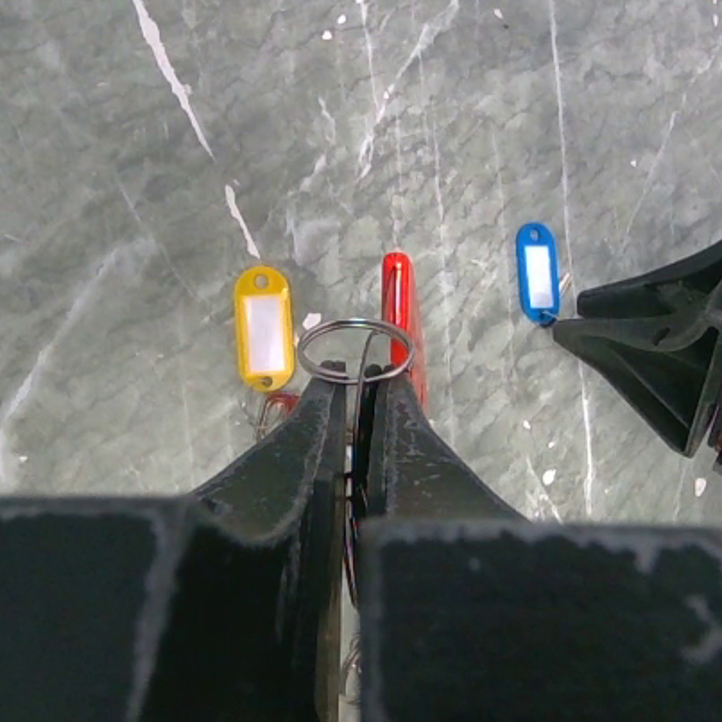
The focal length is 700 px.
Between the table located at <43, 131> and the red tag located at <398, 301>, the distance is 0.160 meters.
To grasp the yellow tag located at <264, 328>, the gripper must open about 0.022 meters.
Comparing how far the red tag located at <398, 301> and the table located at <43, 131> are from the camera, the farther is the table.
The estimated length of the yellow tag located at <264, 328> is 0.049 meters.
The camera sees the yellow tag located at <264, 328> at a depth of 0.274 meters.
